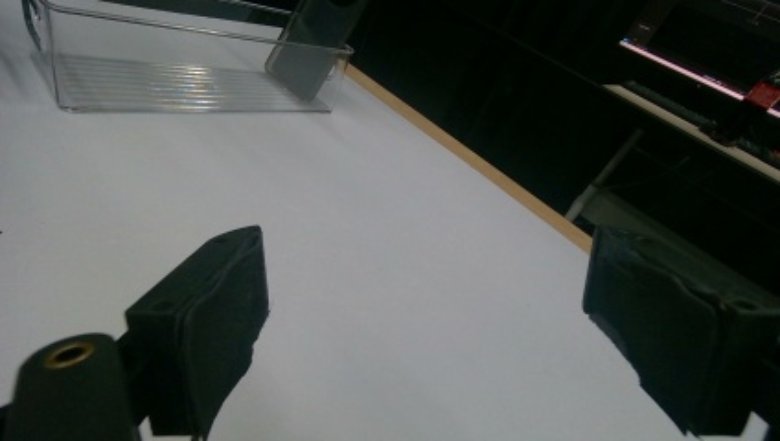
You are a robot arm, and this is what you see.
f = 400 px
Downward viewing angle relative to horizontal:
33 degrees
